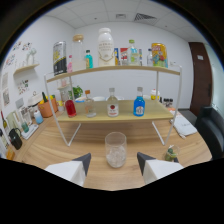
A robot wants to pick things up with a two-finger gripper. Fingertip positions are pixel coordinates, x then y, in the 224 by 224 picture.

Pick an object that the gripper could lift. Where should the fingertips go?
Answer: [[102, 146], [129, 144]]

